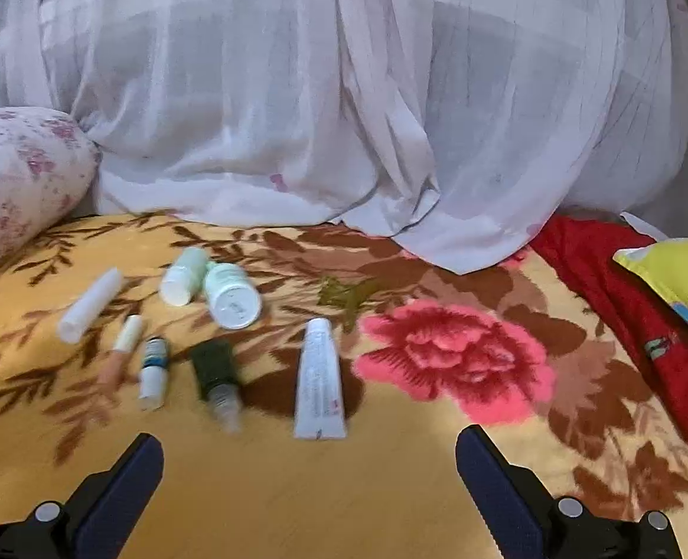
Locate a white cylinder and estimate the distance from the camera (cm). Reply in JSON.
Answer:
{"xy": [90, 306], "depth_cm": 30.1}

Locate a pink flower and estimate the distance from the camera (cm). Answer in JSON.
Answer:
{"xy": [454, 360], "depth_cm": 32.5}

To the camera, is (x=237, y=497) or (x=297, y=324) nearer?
(x=237, y=497)

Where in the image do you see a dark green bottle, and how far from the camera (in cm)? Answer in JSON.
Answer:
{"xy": [214, 369], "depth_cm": 26.3}

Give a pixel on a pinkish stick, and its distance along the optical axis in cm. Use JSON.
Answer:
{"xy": [121, 349], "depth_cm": 27.7}

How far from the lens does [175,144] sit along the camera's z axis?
1.818ft

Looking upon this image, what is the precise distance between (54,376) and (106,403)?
7.2 centimetres

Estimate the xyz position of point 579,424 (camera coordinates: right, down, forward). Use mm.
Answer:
(215, 118, 257)

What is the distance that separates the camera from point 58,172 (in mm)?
477

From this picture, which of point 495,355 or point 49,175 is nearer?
point 495,355

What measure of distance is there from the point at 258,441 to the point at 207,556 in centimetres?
9.8

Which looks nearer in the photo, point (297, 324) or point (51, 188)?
point (297, 324)

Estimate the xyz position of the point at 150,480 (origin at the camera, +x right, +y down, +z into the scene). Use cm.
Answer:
(-5.5, 5.7, 8.2)

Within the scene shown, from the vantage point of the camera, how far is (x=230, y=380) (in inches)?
10.17

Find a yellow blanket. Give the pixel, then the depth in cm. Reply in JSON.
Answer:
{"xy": [246, 514], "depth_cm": 17.6}

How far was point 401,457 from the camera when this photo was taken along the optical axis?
0.752 ft

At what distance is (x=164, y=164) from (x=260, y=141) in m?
0.197

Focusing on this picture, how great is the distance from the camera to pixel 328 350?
0.302 meters

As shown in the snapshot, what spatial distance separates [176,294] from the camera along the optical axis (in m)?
0.356

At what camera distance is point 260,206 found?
56.7 centimetres

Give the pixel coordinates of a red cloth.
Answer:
(661, 337)

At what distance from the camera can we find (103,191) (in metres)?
0.608

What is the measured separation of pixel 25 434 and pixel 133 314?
178mm
